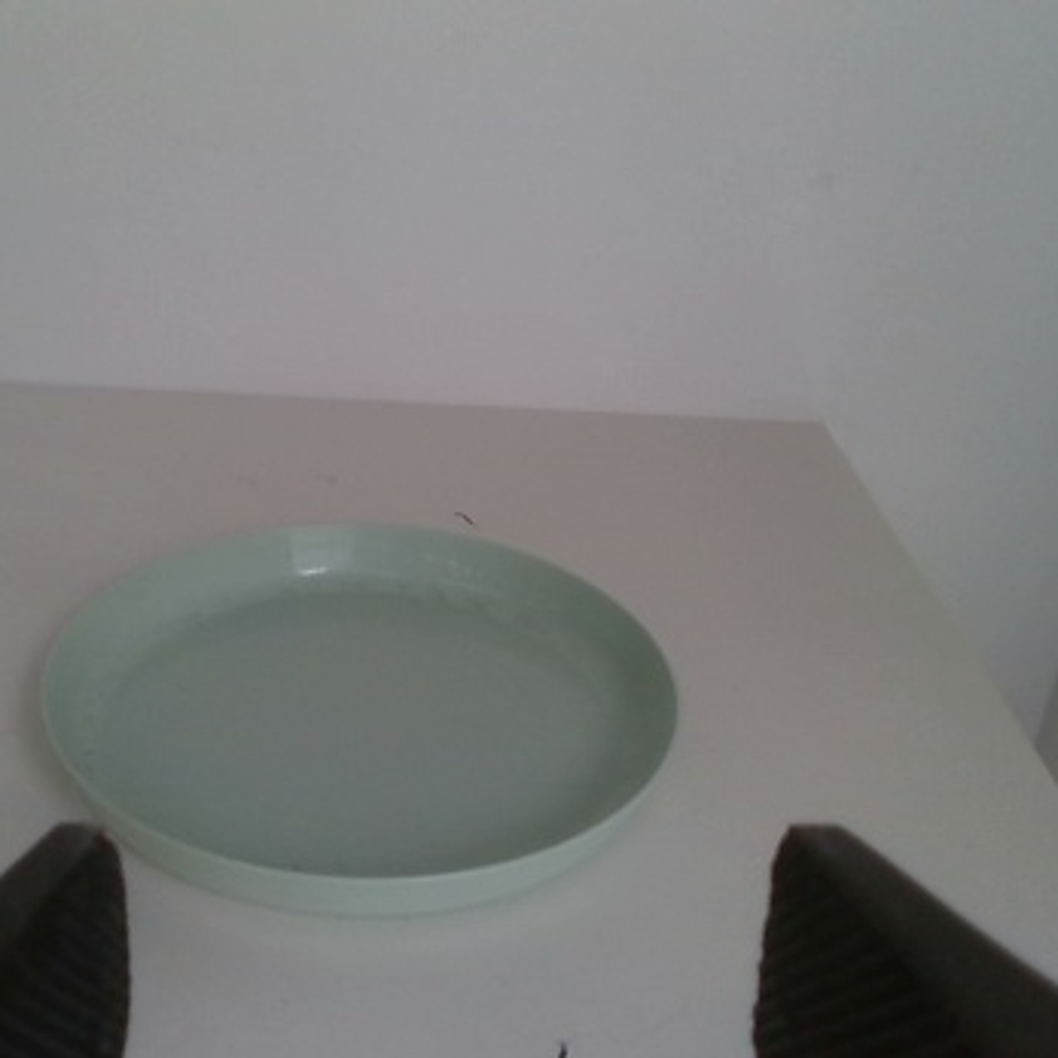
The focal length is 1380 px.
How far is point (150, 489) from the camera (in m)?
0.561
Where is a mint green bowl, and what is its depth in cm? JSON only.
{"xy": [358, 702], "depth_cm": 42.9}
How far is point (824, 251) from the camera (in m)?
0.616
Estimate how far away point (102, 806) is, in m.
0.354
